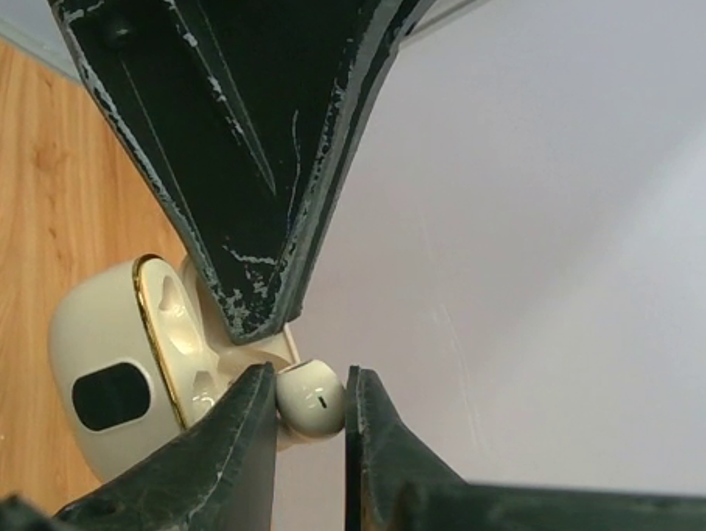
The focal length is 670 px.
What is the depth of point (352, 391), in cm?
12.7
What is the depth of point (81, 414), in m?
0.141
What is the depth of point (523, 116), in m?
0.661
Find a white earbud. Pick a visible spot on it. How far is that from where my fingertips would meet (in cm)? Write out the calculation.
Where the fingertips would meet: at (300, 388), depth ≈ 14.9 cm
White earbud: at (308, 388), depth ≈ 14.1 cm
Ahead = object depth - fingertip depth = 14.1 - 14.9 = -0.8 cm
Right of the fingertips ≈ 0.2 cm
Down from the fingertips ≈ -0.1 cm
Distance = √(ahead² + right² + down²) = √((-0.8)² + 0.2² + (-0.1)²) = 0.8 cm
